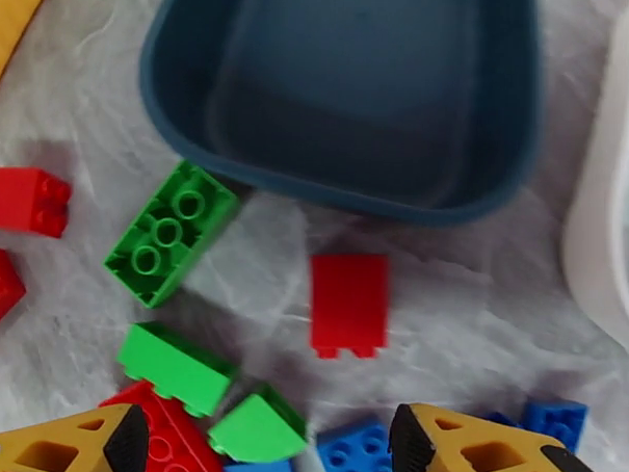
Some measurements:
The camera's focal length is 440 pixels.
Question: To be centred horizontally in the shot, must the green brick at pixel (x=183, y=372) move to the right or to the left?
[A] right
[B] left
Answer: [A] right

Question: With respect to the white tray at pixel (x=608, y=242), is the green brick at pixel (x=183, y=372) on the right or the left as seen in the photo?
[A] left
[B] right
Answer: [A] left

